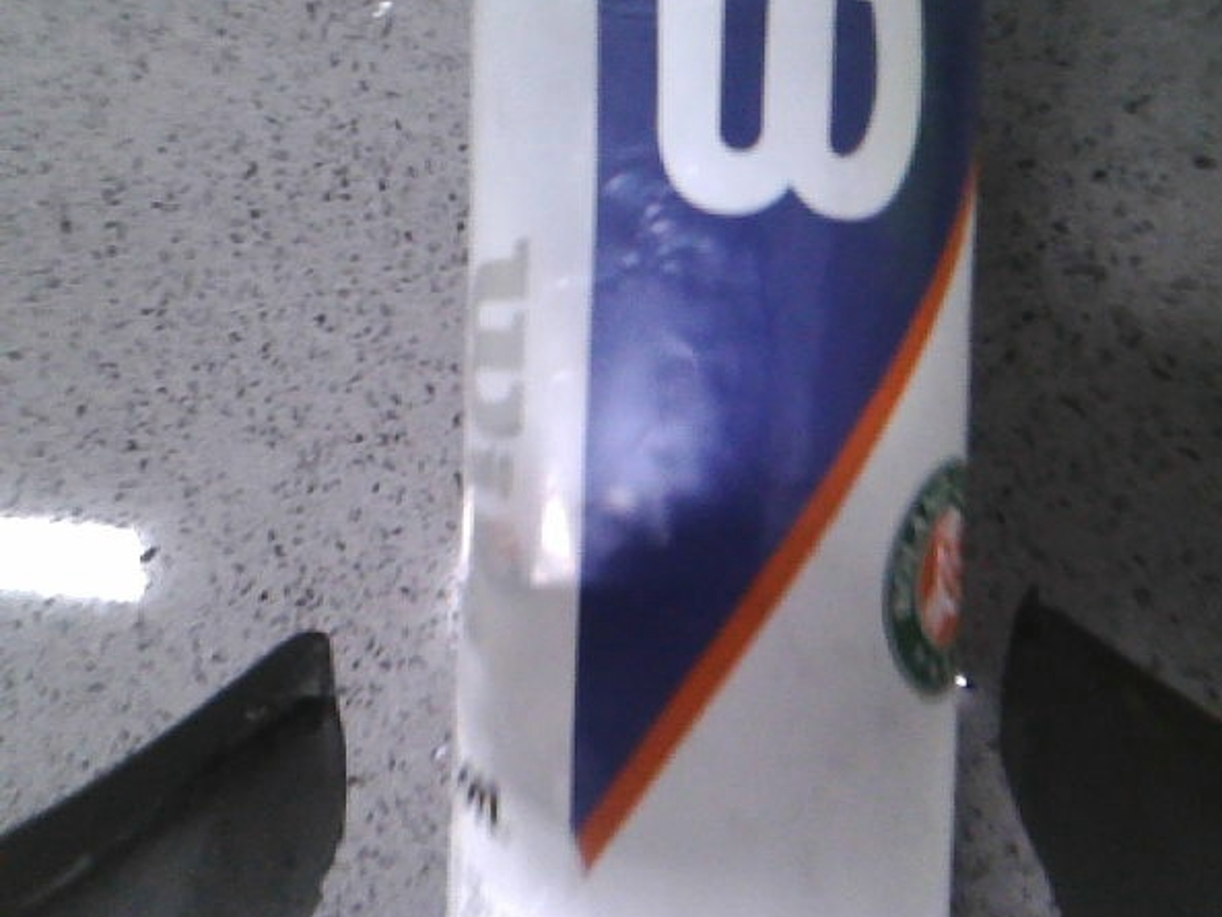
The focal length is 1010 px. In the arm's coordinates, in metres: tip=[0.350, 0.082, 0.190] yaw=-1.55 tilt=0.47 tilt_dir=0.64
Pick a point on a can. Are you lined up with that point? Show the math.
Can: at (722, 442)
Where the gripper would land: (686, 689)
Offset right in the picture ≈ 0.005 m
Offset up in the picture ≈ 0.029 m
Picture right, in the arm's axes = (cos(yaw), sin(yaw)) = (cos(-1.55), sin(-1.55)) = (0.021, -1.000)
Picture up, in the arm's axes = (-sin(yaw), cos(yaw)) = (1.000, 0.021)
Move = offset right × picture right + offset up × picture up = 0.005 × (0.021, -1.000) + 0.029 × (1.000, 0.021) = (0.029, -0.004) m
Target = tip + move = (0.350, 0.082) + (0.029, -0.004) = (0.379, 0.078) m
Distance to move = √(0.029² + (-0.004)²) = 0.029 m
Lined up (within 0.02 m)? 0.029 ≥ 0.02, so no
